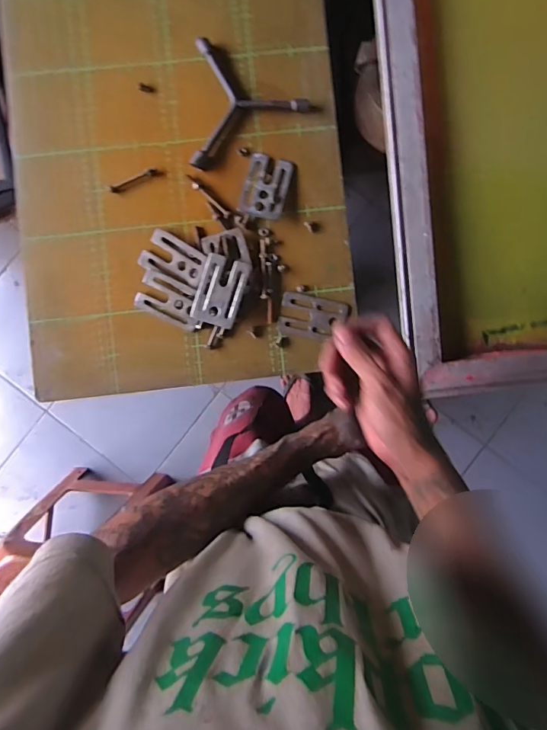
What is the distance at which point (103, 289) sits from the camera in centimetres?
55.0

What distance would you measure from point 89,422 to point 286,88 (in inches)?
49.21

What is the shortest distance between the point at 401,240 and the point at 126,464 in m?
1.249

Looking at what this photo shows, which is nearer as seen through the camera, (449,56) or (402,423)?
(402,423)

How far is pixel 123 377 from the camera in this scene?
0.560 meters

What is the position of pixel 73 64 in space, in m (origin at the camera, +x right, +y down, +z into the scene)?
(-0.243, -0.367, 0.525)

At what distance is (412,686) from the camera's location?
25.3 cm

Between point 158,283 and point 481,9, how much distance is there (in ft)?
1.663

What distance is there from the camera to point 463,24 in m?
0.477

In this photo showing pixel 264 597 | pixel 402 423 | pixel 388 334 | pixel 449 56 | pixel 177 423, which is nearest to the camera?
pixel 264 597

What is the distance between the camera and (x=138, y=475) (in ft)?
4.885

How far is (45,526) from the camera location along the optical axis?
1.320 m

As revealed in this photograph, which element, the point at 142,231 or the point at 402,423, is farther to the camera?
the point at 142,231

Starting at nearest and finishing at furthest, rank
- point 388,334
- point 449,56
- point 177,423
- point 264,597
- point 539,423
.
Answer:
1. point 264,597
2. point 388,334
3. point 449,56
4. point 177,423
5. point 539,423

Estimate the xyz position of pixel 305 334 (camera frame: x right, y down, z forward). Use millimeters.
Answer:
(41, -40, 541)

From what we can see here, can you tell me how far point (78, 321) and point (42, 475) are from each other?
1.118 meters

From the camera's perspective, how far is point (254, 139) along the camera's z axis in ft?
1.719

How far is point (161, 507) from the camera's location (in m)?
0.424

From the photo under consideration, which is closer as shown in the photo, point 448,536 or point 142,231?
point 448,536

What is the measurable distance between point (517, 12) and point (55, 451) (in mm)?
1557

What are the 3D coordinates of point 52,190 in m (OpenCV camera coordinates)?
(-0.263, -0.211, 0.536)

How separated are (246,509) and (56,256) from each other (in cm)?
36.8

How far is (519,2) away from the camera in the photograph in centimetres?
46.1
